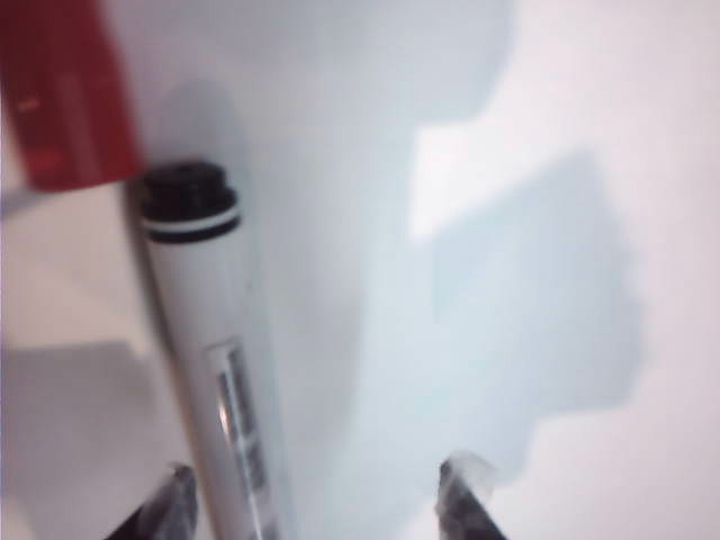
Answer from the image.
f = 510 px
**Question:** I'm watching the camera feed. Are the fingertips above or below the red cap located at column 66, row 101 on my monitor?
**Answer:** below

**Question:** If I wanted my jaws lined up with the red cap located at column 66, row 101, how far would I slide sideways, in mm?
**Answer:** left by 34

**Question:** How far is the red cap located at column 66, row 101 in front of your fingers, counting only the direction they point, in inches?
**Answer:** 0.5

